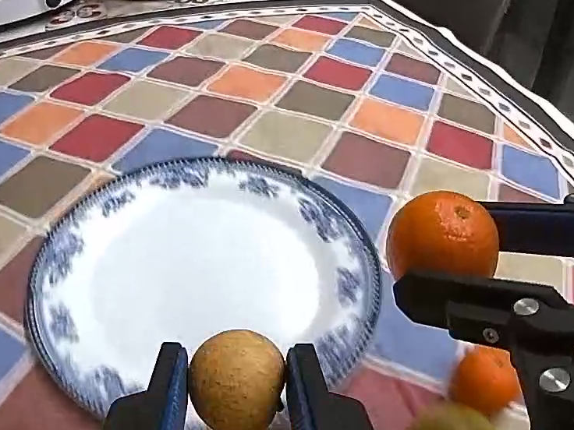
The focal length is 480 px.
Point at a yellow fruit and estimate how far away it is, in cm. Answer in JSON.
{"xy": [239, 366], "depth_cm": 10.8}
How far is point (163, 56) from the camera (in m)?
0.546
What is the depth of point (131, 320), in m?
0.278
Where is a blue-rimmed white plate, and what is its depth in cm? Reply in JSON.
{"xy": [192, 250], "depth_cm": 31.8}
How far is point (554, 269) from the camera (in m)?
0.312
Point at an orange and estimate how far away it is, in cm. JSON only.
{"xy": [443, 232], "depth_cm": 14.2}
